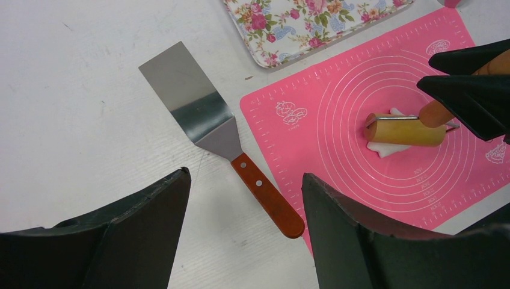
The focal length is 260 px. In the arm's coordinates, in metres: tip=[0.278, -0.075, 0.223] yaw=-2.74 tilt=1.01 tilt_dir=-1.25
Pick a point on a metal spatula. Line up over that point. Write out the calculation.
Metal spatula: at (177, 79)
Where the gripper would land: (230, 177)
Offset right in the picture ≈ -0.076 m
Offset up in the picture ≈ 0.135 m
Picture right, in the arm's axes = (cos(yaw), sin(yaw)) = (cos(-2.74), sin(-2.74)) = (-0.920, -0.391)
Picture up, in the arm's axes = (-sin(yaw), cos(yaw)) = (0.391, -0.920)
Move = offset right × picture right + offset up × picture up = -0.076 × (-0.920, -0.391) + 0.135 × (0.391, -0.920) = (0.123, -0.094) m
Target = tip + move = (0.278, -0.075) + (0.123, -0.094) = (0.401, -0.169) m
Distance to move = √(0.123² + (-0.094)²) = 0.155 m
Lined up to begin with (within 0.02 m)? 0.155 ≥ 0.02, so no
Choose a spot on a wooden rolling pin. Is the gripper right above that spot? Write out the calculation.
Wooden rolling pin: at (436, 115)
Where the gripper would land: (230, 177)
Offset right in the picture ≈ 0.205 m
Offset up in the picture ≈ 0.065 m
Picture right, in the arm's axes = (cos(yaw), sin(yaw)) = (cos(-2.74), sin(-2.74)) = (-0.920, -0.391)
Picture up, in the arm's axes = (-sin(yaw), cos(yaw)) = (0.391, -0.920)
Move = offset right × picture right + offset up × picture up = 0.205 × (-0.920, -0.391) + 0.065 × (0.391, -0.920) = (-0.163, -0.140) m
Target = tip + move = (0.278, -0.075) + (-0.163, -0.140) = (0.115, -0.215) m
Distance to move = √((-0.163)² + (-0.140)²) = 0.215 m
Lined up (within 0.02 m)? 0.215 ≥ 0.02, so no
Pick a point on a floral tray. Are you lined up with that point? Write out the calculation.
Floral tray: at (285, 27)
Where the gripper would land: (230, 177)
Offset right in the picture ≈ 0.078 m
Offset up in the picture ≈ 0.223 m
Picture right, in the arm's axes = (cos(yaw), sin(yaw)) = (cos(-2.74), sin(-2.74)) = (-0.920, -0.391)
Picture up, in the arm's axes = (-sin(yaw), cos(yaw)) = (0.391, -0.920)
Move = offset right × picture right + offset up × picture up = 0.078 × (-0.920, -0.391) + 0.223 × (0.391, -0.920) = (0.015, -0.236) m
Target = tip + move = (0.278, -0.075) + (0.015, -0.236) = (0.293, -0.311) m
Distance to move = √(0.015² + (-0.236)²) = 0.236 m
Lined up (within 0.02 m)? 0.236 ≥ 0.02, so no
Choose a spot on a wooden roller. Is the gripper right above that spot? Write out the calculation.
Wooden roller: at (408, 132)
Where the gripper would land: (230, 177)
Offset right in the picture ≈ 0.228 m
Offset up in the picture ≈ 0.061 m
Picture right, in the arm's axes = (cos(yaw), sin(yaw)) = (cos(-2.74), sin(-2.74)) = (-0.920, -0.391)
Picture up, in the arm's axes = (-sin(yaw), cos(yaw)) = (0.391, -0.920)
Move = offset right × picture right + offset up × picture up = 0.228 × (-0.920, -0.391) + 0.061 × (0.391, -0.920) = (-0.186, -0.145) m
Target = tip + move = (0.278, -0.075) + (-0.186, -0.145) = (0.092, -0.220) m
Distance to move = √((-0.186)² + (-0.145)²) = 0.236 m
Lined up (within 0.02 m)? 0.236 ≥ 0.02, so no
